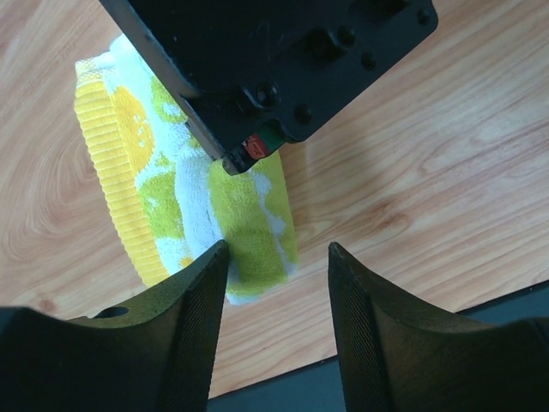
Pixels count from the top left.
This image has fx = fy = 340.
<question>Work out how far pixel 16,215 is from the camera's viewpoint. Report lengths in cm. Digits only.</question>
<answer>23.3</answer>
